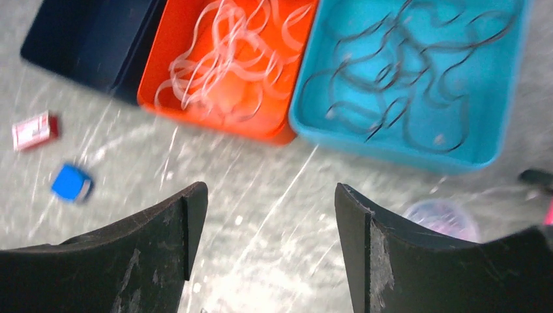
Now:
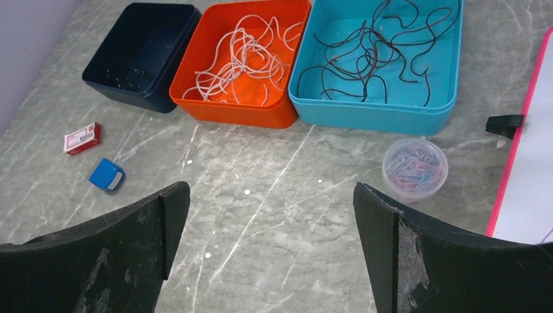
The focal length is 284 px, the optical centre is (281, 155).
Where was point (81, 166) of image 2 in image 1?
[40, 165]
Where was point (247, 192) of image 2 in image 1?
[239, 219]
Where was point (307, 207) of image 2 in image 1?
[307, 245]
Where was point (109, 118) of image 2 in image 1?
[66, 105]
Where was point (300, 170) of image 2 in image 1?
[300, 200]
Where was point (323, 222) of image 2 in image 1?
[324, 265]
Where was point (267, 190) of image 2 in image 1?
[262, 220]
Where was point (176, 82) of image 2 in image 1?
[146, 78]
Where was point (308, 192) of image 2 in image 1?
[309, 228]
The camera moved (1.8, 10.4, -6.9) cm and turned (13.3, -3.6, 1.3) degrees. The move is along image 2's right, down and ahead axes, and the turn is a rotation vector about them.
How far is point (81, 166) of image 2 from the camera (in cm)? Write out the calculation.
Match in image 1: (40, 165)
Lens distortion: small
Without the rotation = (40, 165) rotated by (-13.3, 3.6, -1.3) degrees = (62, 236)
Disparity in y = 236 - 166 = 70 px
Pixels from centre = 236 - 155 = 81 px
Depth = (focal length × move down - pixels from centre × move ahead) / disparity = (284 × 10.4 - 81 × (-6.9)) / 70 = (2953.6 - (-558.9)) / 70 = 3512.5 / 70 = 50.2 cm
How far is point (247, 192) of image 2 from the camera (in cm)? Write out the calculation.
Match in image 1: (239, 219)
Lens distortion: small
Without the rotation = (239, 219) rotated by (-13.3, 3.6, -1.3) degrees = (257, 294)
Disparity in y = 294 - 192 = 102 px
Pixels from centre = 294 - 155 = 139 px
Depth = (focal length × move down - pixels from centre × move ahead) / disparity = (284 × 10.4 - 139 × (-6.9)) / 102 = (2953.6 - (-959.1)) / 102 = 3912.7 / 102 = 38.4 cm
